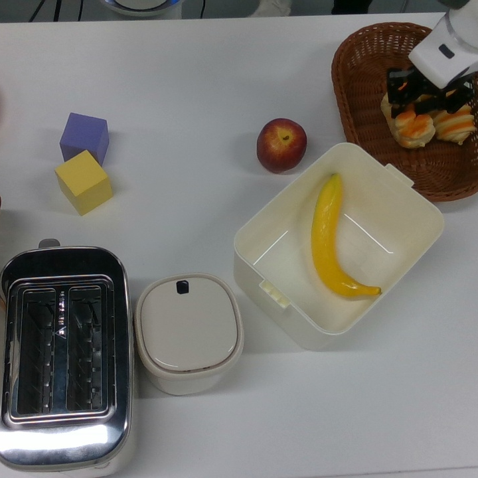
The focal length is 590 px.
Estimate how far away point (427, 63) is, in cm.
75.9
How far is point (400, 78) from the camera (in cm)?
87.8
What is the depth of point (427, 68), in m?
0.762
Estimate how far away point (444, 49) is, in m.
0.758
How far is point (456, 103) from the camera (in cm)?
90.7
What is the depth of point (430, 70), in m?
0.761
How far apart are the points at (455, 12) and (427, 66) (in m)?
0.070
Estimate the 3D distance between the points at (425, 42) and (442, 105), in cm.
18.6
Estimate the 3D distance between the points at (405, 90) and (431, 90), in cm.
4.6
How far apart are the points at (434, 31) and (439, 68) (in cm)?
5.1
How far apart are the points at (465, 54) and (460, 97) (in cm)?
15.3
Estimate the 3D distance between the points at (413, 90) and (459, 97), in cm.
7.0
